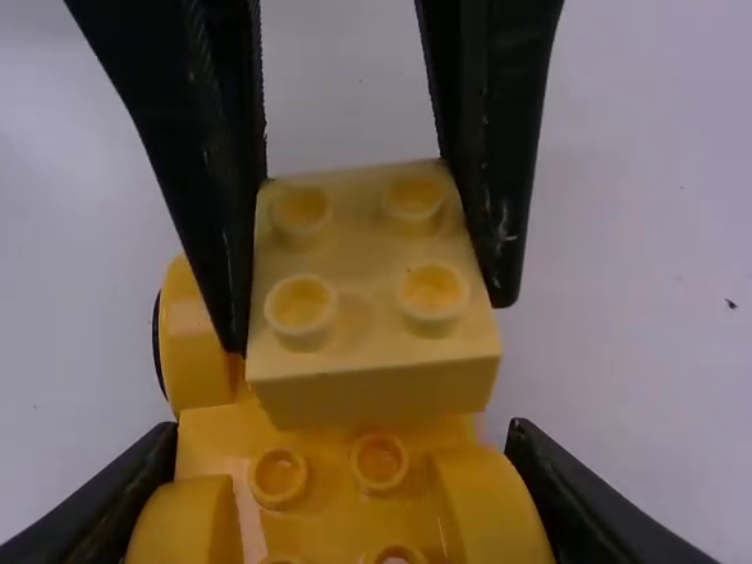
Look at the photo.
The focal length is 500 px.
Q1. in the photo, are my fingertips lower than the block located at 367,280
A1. yes

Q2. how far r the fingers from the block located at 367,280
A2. 4.0cm

